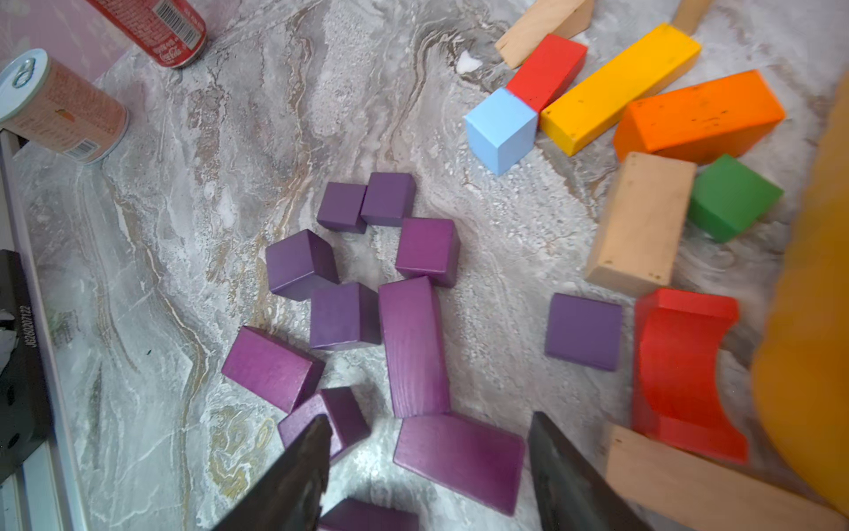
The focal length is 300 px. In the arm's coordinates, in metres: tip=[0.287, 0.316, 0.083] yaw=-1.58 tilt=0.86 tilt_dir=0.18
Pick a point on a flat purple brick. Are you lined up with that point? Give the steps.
Flat purple brick: at (458, 459)
Where the gripper would land if lowered straight down: (451, 415)
Gap right in the image ≈ 0.003 m
Gap up in the image ≈ -0.018 m
Image right, in the arm's axes = (cos(yaw), sin(yaw)) = (cos(-1.58), sin(-1.58)) = (-0.009, -1.000)
Image up, in the arm's axes = (-sin(yaw), cos(yaw)) = (1.000, -0.009)
Move = gap right × image right + gap up × image up = 0.003 × (-0.009, -1.000) + (-0.018) × (1.000, -0.009) = (-0.018, -0.003) m
New position = tip + move = (0.287, 0.316) + (-0.018, -0.003) = (0.269, 0.313) m
Length of the move = √((-0.018)² + (-0.003)²) = 0.018 m
Lined up (within 0.02 m)? 0.018 < 0.02, so yes
